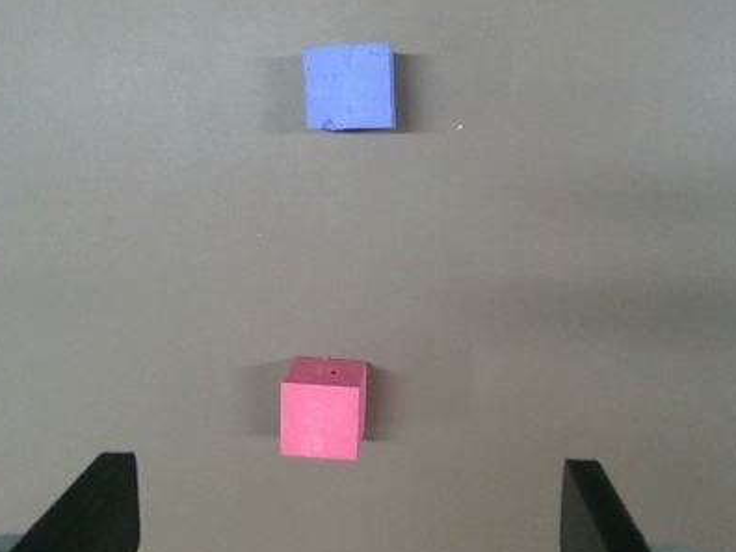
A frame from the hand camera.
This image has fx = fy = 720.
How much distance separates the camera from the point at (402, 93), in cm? 55.9 centimeters
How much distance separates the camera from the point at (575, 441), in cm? 60.6 centimeters
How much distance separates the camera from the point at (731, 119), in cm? 54.0 centimeters
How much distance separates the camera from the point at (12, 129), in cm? 59.3 centimeters
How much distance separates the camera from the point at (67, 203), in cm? 60.2 centimeters
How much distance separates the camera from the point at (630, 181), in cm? 55.7 centimeters
